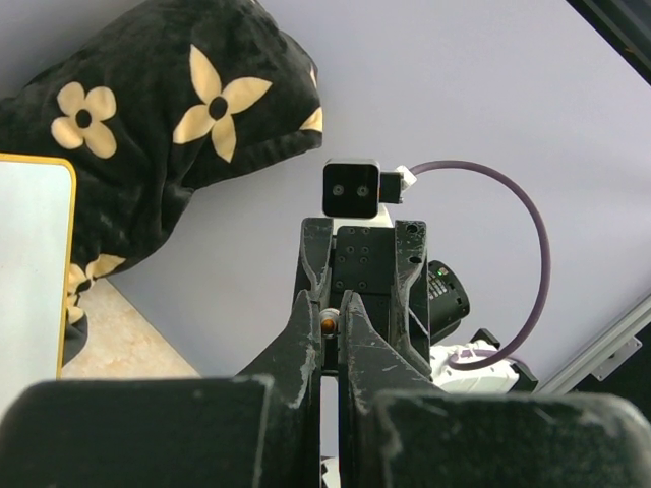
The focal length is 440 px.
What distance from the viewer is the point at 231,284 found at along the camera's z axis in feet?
2.811

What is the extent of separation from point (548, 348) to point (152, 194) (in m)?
0.747

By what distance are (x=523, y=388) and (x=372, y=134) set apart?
0.486 meters

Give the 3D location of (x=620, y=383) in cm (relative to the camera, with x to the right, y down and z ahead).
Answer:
(61.1, 28.9, 89.0)

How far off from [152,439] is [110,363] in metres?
0.706

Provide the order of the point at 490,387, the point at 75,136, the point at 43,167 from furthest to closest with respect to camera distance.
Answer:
the point at 75,136 > the point at 490,387 > the point at 43,167

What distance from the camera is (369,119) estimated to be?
2.605 feet

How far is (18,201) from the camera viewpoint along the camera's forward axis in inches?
14.73

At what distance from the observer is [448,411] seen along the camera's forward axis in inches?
1.39

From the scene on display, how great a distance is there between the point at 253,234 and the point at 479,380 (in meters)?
0.503

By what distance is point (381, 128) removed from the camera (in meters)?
0.794

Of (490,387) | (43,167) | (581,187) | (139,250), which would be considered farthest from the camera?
(581,187)

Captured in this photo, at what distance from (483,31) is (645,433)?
0.859 metres

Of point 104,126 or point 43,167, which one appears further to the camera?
point 104,126

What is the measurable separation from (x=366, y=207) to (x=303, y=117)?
39.9 centimetres

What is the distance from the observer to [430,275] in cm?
37.0

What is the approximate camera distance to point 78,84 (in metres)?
0.612

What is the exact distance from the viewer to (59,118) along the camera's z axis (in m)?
0.599

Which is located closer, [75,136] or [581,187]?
[75,136]

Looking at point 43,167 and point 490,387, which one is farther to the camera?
point 490,387

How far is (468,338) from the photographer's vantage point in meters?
0.825

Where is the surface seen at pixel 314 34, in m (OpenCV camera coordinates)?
(-0.019, -0.376, 0.784)

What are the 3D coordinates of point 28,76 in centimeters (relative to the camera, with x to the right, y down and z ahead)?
(-50.1, -28.3, 74.1)
